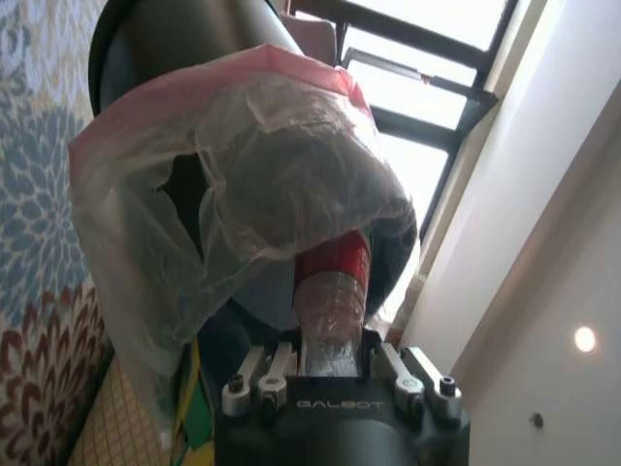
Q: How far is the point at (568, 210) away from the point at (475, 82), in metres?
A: The distance is about 1.250 metres.
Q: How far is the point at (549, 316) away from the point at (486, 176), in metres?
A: The distance is about 0.965 metres.
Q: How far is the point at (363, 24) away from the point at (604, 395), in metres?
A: The distance is about 2.449 metres.
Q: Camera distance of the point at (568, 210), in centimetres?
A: Maybe 200.8 centimetres.
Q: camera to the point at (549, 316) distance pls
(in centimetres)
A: It's about 209.9 centimetres away.
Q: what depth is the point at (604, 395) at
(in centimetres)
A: Its depth is about 176.2 centimetres.
